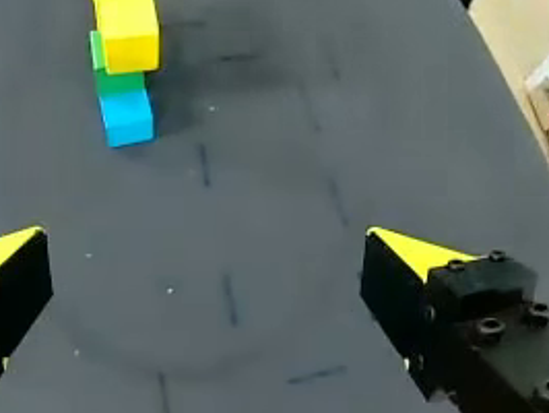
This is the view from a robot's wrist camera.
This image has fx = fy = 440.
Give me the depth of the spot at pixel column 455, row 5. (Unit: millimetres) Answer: ~397 millimetres.
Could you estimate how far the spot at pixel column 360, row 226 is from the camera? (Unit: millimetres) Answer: ~289 millimetres.
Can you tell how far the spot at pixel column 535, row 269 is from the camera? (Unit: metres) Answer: ~0.303 metres.
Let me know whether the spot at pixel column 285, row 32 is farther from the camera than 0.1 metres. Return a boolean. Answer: True
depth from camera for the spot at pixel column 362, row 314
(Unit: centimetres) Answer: ~26.8 centimetres.
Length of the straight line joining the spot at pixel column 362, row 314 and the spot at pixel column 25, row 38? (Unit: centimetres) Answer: ~31.8 centimetres.
